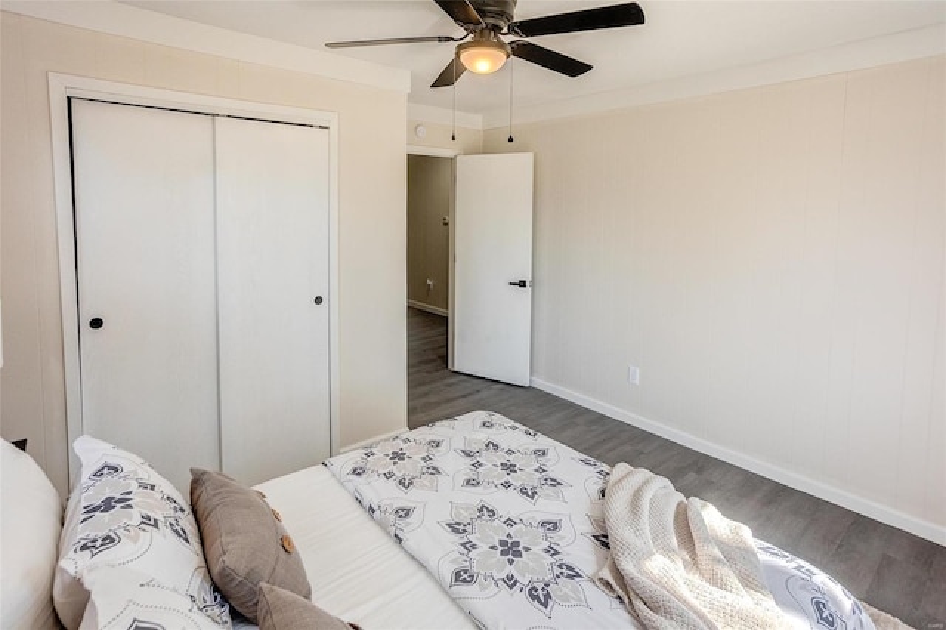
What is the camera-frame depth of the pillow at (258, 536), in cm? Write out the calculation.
Opposite edges: (190, 469), (257, 622)
Physical size parallel to the image plane ~ 40.0 cm
Size in the image = sqrt((257 - 190)**2 + (622 - 469)**2) = 167 px
Focal length ~ 530 px
Distance from the camera = focal length * physical size / size in the image = 530 * 40.0 / 167 = 126.9 cm
